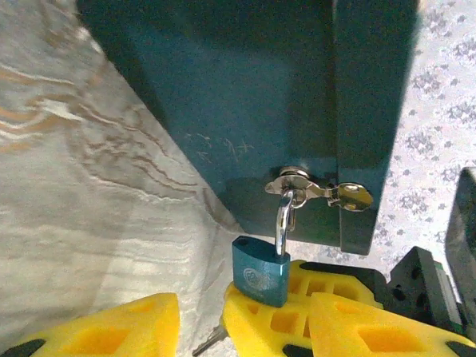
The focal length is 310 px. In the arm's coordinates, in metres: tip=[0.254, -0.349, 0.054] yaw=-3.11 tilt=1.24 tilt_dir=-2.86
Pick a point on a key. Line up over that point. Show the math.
Key: pixel (218, 335)
Going straight down, the gripper lands at: (136, 287)
Gap right in the image ~ 0.042 m
Gap up in the image ~ -0.045 m
Image right, in the arm's axes = (cos(yaw), sin(yaw)) = (cos(-3.11), sin(-3.11)) = (-1.000, -0.032)
Image up, in the arm's axes = (-sin(yaw), cos(yaw)) = (0.032, -1.000)
Move = gap right * image right + gap up * image up = 0.042 * (-1.000, -0.032) + (-0.045) * (0.032, -1.000) = (-0.043, 0.044) m
Target = tip + move = (0.254, -0.349) + (-0.043, 0.044) = (0.211, -0.305) m
Distance to move = sqrt((-0.043)**2 + 0.044**2) = 0.062 m
Already lined up (within 0.02 m)? 0.062 >= 0.02, so no
